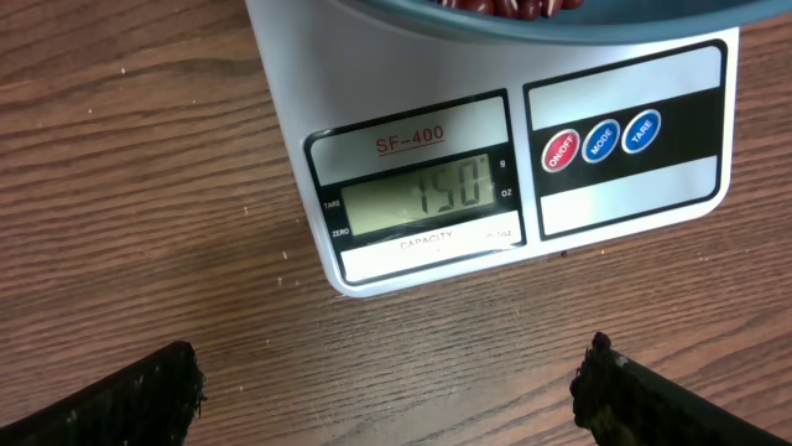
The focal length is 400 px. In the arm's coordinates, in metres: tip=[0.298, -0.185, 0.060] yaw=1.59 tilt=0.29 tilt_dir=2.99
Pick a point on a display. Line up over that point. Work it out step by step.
Display: pixel (443, 190)
Where the gripper would land: (387, 291)
Error right in the image ~ 0.019 m
Error up in the image ~ 0.038 m
Image right, in the arm's axes = (cos(yaw), sin(yaw)) = (cos(1.59), sin(1.59)) = (-0.019, 1.000)
Image up, in the arm's axes = (-sin(yaw), cos(yaw)) = (-1.000, -0.019)
Move = error right * image right + error up * image up = 0.019 * (-0.019, 1.000) + 0.038 * (-1.000, -0.019) = (-0.038, 0.018) m
Goal = tip + move = (0.298, -0.185) + (-0.038, 0.018) = (0.260, -0.167) m
Length of the move = sqrt((-0.038)**2 + 0.018**2) = 0.042 m
Lined up before moving (within 0.02 m)? 0.042 >= 0.02, so no
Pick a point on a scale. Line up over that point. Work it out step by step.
Scale: pixel (488, 155)
Where the gripper would land: (387, 291)
Error right in the image ~ 0.033 m
Error up in the image ~ 0.049 m
Image right, in the arm's axes = (cos(yaw), sin(yaw)) = (cos(1.59), sin(1.59)) = (-0.019, 1.000)
Image up, in the arm's axes = (-sin(yaw), cos(yaw)) = (-1.000, -0.019)
Move = error right * image right + error up * image up = 0.033 * (-0.019, 1.000) + 0.049 * (-1.000, -0.019) = (-0.050, 0.032) m
Goal = tip + move = (0.298, -0.185) + (-0.050, 0.032) = (0.248, -0.153) m
Length of the move = sqrt((-0.050)**2 + 0.032**2) = 0.059 m
Lined up before moving (within 0.02 m)? 0.059 >= 0.02, so no
